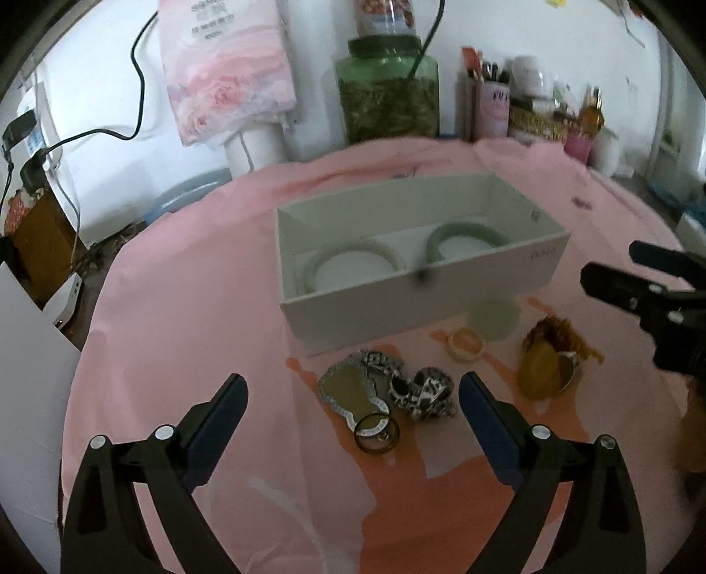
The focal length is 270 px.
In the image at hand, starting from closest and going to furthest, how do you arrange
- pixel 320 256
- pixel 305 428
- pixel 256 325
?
pixel 305 428 → pixel 256 325 → pixel 320 256

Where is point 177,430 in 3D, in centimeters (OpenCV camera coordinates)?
(-5.3, 3.9, 6.2)

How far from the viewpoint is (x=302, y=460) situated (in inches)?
4.45

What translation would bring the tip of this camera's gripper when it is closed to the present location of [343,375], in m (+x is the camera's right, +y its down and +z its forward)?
(-0.005, 0.003, 0.004)

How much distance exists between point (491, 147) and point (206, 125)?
0.345m

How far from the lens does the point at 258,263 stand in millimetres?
208

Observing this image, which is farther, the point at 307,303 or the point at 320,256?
the point at 320,256

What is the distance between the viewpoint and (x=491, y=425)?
2.91 inches

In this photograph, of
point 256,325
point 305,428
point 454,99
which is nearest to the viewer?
point 305,428

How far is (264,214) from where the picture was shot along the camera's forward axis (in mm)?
250

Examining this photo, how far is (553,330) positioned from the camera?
12.3 cm

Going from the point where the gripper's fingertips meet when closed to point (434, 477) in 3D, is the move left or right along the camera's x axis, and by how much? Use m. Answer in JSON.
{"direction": "right", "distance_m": 0.037}

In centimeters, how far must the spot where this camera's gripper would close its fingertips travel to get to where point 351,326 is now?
2.3

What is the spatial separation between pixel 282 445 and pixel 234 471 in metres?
0.031

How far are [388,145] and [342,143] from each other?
0.134 m

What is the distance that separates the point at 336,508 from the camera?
0.096 m

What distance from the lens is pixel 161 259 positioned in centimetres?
22.9

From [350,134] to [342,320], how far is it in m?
0.253

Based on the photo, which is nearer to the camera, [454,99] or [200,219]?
[200,219]

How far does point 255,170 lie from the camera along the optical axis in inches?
10.26

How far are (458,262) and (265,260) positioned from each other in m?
0.150

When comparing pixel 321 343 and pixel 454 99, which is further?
pixel 454 99

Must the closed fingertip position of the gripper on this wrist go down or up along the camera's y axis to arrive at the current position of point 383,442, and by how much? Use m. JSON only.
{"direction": "down", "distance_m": 0.033}

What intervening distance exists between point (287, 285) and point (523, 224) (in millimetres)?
180

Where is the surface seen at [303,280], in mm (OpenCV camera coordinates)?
(-36, -14, 187)

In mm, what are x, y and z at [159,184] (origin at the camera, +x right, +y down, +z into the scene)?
(-307, -183, 318)

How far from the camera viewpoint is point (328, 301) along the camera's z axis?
0.401 ft
